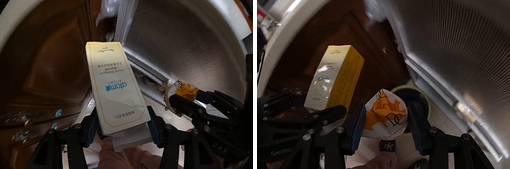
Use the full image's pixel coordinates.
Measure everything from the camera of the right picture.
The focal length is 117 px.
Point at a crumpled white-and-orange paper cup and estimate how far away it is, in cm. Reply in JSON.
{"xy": [386, 118], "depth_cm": 10.0}
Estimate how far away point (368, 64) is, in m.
0.483
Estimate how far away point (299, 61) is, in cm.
26.6
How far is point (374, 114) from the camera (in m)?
0.105
